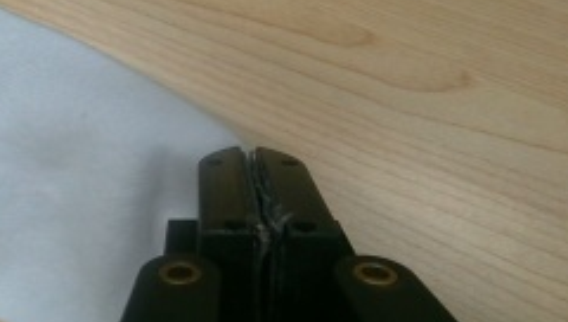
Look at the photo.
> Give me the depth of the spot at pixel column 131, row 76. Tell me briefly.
I'd estimate 15.7 cm.
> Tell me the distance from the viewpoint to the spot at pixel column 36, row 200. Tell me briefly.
Its depth is about 14.1 cm.
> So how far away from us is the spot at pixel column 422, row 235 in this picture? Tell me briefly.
About 15.9 cm from the camera.
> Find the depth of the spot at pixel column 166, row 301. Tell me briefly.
6.3 cm, roughly.
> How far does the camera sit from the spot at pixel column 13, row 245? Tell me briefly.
13.6 cm.
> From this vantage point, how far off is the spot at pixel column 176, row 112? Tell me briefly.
15.4 cm.
